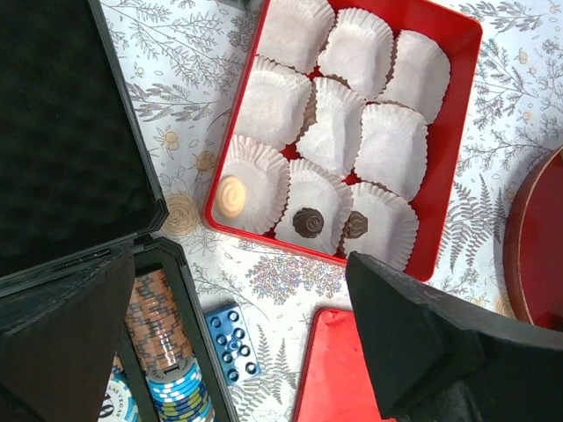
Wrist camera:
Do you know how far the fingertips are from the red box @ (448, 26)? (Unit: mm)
The red box @ (448, 26) is 347mm away.
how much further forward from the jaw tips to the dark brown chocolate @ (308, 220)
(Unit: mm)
The dark brown chocolate @ (308, 220): 138mm.
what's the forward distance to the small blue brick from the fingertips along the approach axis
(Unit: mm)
59mm or so.
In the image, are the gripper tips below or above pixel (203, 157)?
In the image, the gripper tips are below pixel (203, 157).
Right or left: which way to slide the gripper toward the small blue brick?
Left, that's it.
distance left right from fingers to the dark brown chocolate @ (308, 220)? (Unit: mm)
Probably 59mm right.
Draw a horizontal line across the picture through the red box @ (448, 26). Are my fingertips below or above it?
The fingertips appear below the red box @ (448, 26) in the picture.
